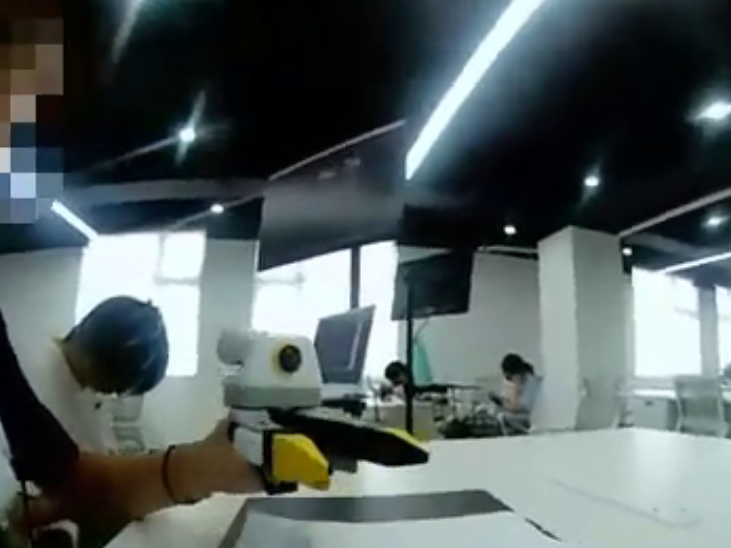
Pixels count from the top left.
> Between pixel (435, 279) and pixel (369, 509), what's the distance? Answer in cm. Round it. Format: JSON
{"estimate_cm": 192}
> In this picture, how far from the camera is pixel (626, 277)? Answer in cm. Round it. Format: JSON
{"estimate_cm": 478}
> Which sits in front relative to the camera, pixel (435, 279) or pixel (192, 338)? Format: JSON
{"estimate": "pixel (435, 279)"}
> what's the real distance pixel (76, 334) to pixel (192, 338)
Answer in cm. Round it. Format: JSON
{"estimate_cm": 400}
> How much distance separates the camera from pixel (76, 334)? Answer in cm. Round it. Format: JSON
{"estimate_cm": 94}
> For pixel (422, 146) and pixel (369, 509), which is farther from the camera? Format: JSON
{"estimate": "pixel (422, 146)"}
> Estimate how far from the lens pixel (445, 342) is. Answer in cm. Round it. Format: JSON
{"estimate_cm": 497}
